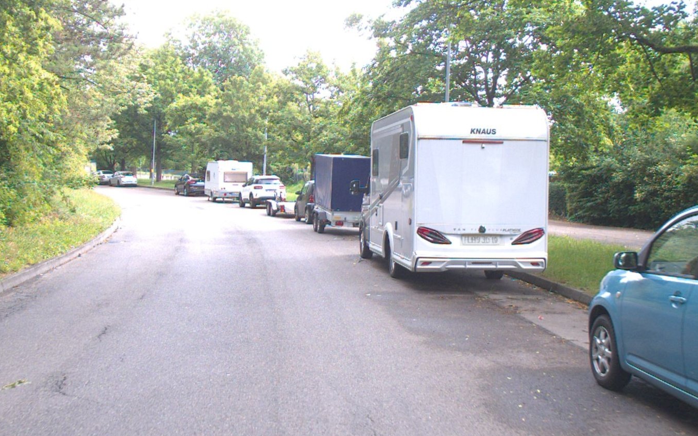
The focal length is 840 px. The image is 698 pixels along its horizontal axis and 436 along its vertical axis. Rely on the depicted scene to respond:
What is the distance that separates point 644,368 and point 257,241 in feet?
54.2

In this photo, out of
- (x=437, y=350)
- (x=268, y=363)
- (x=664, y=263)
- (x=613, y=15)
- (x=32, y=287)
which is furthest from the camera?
(x=613, y=15)

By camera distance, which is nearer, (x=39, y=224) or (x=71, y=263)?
(x=71, y=263)

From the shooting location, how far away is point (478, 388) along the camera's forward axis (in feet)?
21.6

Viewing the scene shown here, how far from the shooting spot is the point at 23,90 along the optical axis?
1498 centimetres

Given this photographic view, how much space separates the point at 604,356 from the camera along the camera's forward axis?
23.3 ft

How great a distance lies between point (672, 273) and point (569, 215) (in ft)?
106

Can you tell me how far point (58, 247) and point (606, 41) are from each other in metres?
12.2

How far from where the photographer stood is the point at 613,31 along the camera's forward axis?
53.1 ft

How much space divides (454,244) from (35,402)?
799 centimetres

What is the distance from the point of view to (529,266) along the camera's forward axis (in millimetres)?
13082

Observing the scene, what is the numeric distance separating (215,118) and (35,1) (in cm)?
5259

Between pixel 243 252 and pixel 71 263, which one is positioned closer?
pixel 71 263

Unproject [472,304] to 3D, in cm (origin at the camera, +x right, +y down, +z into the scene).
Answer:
(169, 113, 1155)

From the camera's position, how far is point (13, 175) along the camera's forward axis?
2021cm

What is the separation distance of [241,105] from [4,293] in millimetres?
49566

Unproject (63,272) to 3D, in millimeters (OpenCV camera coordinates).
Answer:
(-5118, 928, 14856)

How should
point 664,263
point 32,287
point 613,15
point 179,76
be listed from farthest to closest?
point 179,76
point 613,15
point 32,287
point 664,263

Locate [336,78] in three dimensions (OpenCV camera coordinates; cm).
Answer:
(-74, -779, 4901)

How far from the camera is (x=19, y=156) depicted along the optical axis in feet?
69.1

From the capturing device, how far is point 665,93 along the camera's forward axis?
16.9m

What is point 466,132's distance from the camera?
12.9 meters

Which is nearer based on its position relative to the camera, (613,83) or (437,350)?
(437,350)
